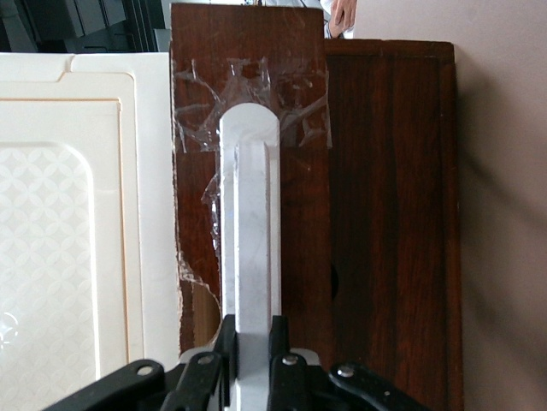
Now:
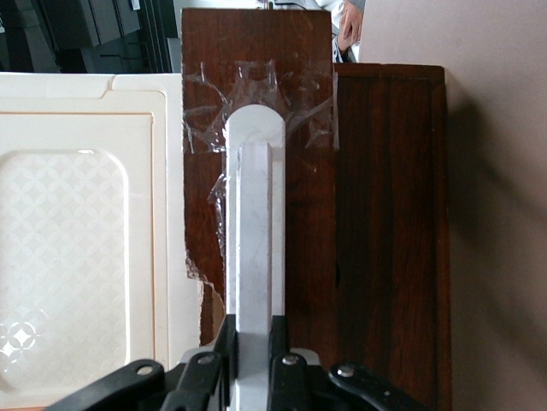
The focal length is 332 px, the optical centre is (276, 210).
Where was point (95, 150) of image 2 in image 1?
[53, 142]
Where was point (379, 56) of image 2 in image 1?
[378, 35]
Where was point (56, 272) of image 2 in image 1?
[11, 285]
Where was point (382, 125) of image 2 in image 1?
[384, 110]
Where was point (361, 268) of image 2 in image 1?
[362, 273]
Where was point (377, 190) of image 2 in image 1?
[379, 185]
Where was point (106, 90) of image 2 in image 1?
[63, 72]
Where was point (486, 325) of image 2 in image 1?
[507, 339]
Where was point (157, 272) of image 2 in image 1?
[129, 282]
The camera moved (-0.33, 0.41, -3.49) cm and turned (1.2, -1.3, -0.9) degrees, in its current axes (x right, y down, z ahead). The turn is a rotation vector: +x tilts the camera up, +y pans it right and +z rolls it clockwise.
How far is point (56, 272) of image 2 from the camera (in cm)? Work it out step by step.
Match in image 1: (11, 285)
Lens distortion: small
Corrected for the turn = (11, 285) rotated by (-1.2, 1.3, 0.9) degrees = (21, 287)
Disparity in x = 21 - 56 = -35 px
Pixels from centre = 21 - 276 = -255 px
Depth = (focal length × move right - pixels from centre × move ahead) / disparity = (332 × (-0.33) - (-255) × (-3.49)) / (-35) = (-109.56 - 889.95) / (-35) = -999.51 / (-35) = 28.6 cm
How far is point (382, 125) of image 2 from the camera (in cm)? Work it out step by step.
Match in image 1: (384, 110)
Lens distortion: small
Corrected for the turn = (384, 110) rotated by (-1.2, 1.3, 0.9) degrees = (393, 119)
Disparity in x = 393 - 382 = 11 px
Pixels from centre = 393 - 276 = 117 px
Depth = (focal length × move right - pixels from centre × move ahead) / disparity = (332 × (-0.33) - 117 × (-3.49)) / 11 = (-109.56 - (-408.33)) / 11 = 298.77 / 11 = 27.2 cm
